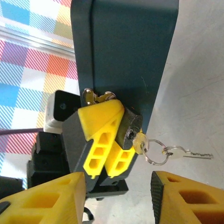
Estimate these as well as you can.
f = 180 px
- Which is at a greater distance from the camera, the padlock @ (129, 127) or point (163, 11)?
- the padlock @ (129, 127)
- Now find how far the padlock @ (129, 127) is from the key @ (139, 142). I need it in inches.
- 0.6 inches
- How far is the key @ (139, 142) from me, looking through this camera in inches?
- 5.6 inches
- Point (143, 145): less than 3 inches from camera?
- no
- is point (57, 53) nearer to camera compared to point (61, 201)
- no
